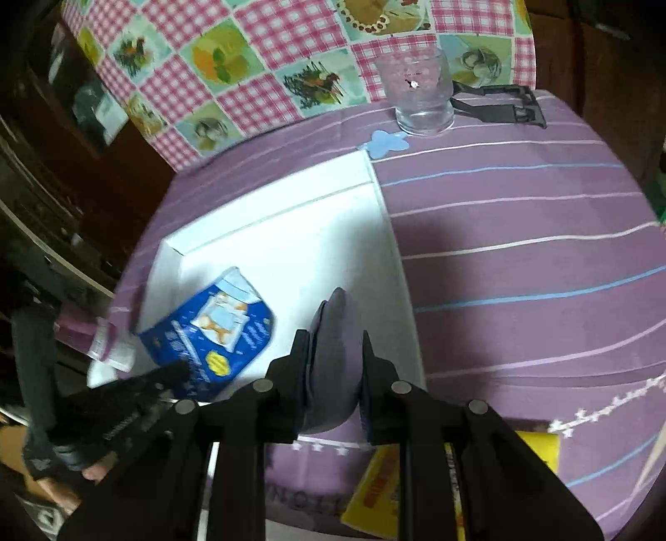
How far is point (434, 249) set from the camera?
0.18 meters

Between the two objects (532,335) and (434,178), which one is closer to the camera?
(532,335)

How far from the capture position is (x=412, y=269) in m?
0.18

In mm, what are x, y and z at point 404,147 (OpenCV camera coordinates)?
(84, -142, 253)

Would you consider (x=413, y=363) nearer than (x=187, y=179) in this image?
Yes

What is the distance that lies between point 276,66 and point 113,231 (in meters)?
1.04

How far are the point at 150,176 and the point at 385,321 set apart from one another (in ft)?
2.38

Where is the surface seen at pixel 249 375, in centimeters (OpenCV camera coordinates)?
(-6.3, 8.0, 18.4)

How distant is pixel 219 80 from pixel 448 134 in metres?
0.37

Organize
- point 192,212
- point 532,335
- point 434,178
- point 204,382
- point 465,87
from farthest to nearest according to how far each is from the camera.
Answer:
point 192,212 → point 465,87 → point 434,178 → point 204,382 → point 532,335

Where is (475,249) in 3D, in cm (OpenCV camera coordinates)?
(10.6, -1.9, 16.4)

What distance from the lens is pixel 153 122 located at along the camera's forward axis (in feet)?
1.22

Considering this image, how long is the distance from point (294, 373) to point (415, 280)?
4.64 inches

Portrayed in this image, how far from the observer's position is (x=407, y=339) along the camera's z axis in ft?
0.51

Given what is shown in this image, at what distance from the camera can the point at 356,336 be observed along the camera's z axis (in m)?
0.10

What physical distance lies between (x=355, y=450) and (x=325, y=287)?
0.396 ft

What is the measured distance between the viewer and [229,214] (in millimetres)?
256

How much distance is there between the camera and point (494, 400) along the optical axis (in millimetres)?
112

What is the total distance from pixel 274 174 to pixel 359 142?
0.12 m

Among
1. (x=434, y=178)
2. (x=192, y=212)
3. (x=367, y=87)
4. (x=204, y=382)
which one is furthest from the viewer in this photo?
(x=192, y=212)

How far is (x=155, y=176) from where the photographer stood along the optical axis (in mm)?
545

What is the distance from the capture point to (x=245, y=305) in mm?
209

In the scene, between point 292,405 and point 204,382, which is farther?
point 204,382
